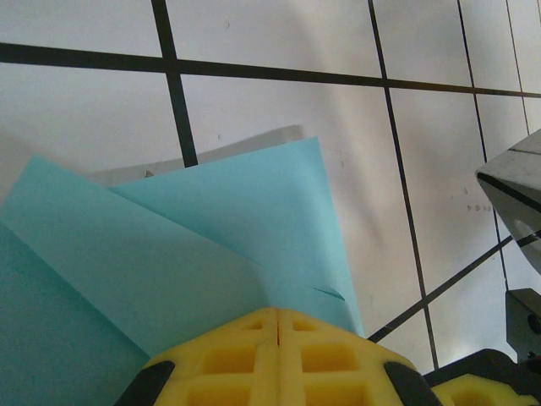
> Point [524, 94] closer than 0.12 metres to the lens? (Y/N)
N
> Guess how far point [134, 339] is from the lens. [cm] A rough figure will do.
approx. 7 centimetres
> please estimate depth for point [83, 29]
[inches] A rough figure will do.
approx. 3 inches
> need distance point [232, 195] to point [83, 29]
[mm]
approx. 52 millimetres
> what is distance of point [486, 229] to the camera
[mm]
approx. 201 millimetres
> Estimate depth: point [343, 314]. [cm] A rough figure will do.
approx. 12 centimetres
